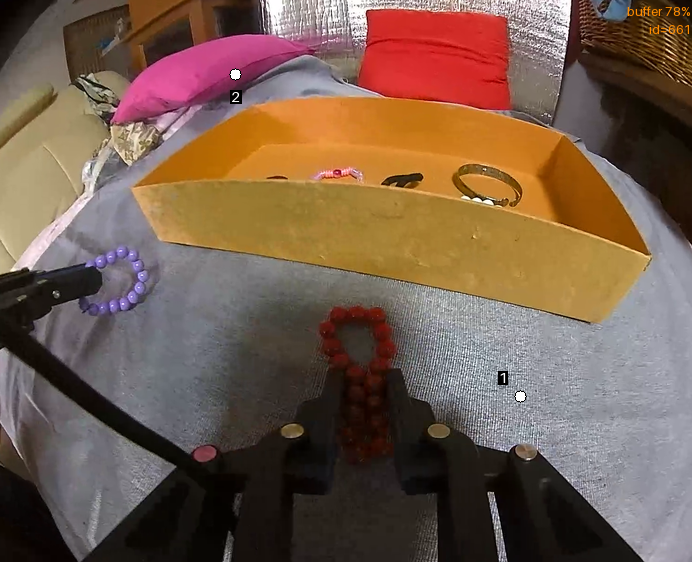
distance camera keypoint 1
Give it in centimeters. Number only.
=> 11.2
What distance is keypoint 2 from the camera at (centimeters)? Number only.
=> 40.5
